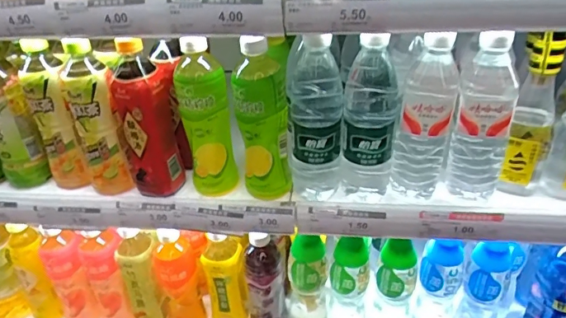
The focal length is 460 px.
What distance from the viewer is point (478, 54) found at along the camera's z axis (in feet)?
1.723

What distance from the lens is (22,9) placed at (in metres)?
0.495

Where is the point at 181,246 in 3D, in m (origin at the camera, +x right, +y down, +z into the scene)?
(-0.163, 0.141, 0.739)

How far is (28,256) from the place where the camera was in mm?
786

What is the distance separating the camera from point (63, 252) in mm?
764

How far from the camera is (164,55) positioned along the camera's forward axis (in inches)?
24.56

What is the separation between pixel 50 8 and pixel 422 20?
1.269ft

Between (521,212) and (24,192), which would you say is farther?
(24,192)

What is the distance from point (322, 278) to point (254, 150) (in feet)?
0.832

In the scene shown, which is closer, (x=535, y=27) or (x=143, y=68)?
(x=535, y=27)

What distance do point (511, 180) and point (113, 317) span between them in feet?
2.278

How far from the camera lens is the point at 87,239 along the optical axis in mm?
752

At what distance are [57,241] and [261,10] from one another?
55.1cm

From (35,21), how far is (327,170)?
15.30 inches

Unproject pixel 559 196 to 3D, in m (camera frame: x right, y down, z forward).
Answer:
(0.362, 0.049, 0.601)

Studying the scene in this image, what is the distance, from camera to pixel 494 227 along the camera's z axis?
0.580 metres

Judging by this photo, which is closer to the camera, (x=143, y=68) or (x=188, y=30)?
(x=188, y=30)

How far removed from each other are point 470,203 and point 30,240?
0.704 metres

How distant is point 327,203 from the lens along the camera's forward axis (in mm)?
604

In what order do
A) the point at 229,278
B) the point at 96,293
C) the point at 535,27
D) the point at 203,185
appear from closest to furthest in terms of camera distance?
the point at 535,27, the point at 203,185, the point at 229,278, the point at 96,293

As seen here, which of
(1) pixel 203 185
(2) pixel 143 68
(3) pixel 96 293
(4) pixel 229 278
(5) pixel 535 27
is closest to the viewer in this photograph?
(5) pixel 535 27

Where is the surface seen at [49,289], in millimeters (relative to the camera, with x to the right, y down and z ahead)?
(-416, 234, 820)

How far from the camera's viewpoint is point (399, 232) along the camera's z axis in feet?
1.973
